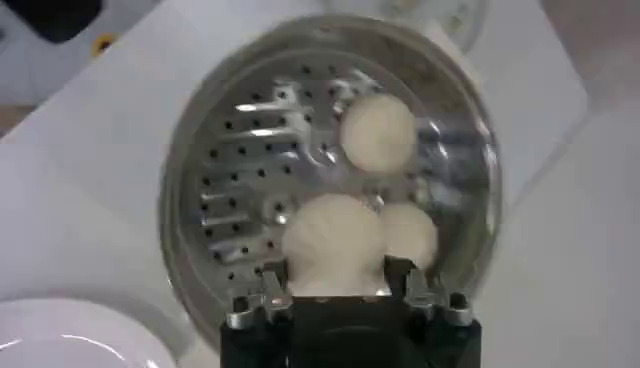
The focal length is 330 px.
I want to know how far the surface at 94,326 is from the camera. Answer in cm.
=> 38.7 centimeters
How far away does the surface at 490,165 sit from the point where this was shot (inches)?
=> 11.9 inches
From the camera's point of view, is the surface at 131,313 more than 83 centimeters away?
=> No
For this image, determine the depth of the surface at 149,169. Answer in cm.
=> 40.5 centimeters
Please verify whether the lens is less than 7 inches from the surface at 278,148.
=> No
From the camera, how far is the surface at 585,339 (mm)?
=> 583 millimeters
